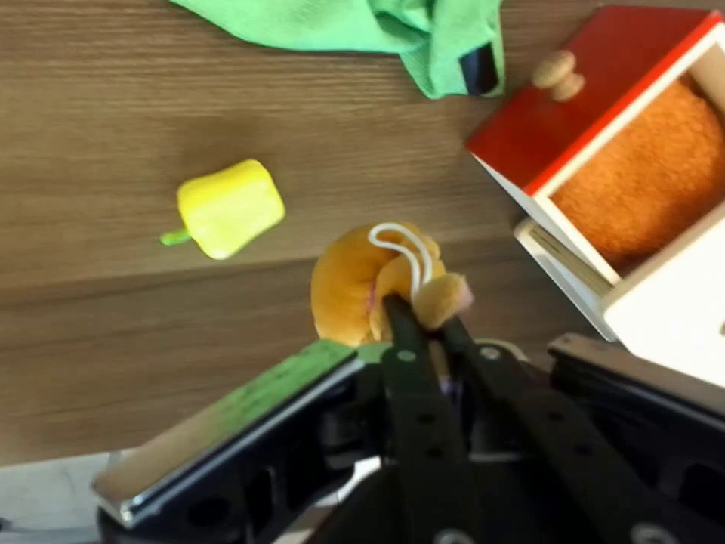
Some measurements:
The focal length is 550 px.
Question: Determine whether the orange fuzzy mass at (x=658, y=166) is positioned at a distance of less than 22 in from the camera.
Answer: yes

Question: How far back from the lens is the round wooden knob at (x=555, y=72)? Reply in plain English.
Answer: Approximately 12.2 in.

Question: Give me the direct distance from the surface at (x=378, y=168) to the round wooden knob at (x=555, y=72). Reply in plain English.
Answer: 4.6 in

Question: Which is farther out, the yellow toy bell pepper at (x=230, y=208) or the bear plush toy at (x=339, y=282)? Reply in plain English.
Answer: The yellow toy bell pepper is the more distant one.

